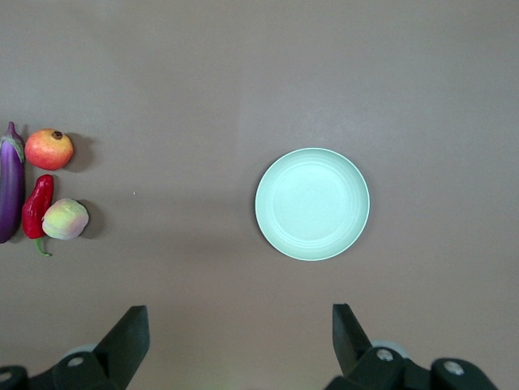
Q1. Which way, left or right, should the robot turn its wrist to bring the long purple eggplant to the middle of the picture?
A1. left

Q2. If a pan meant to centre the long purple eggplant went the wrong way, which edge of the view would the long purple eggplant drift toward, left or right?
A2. left

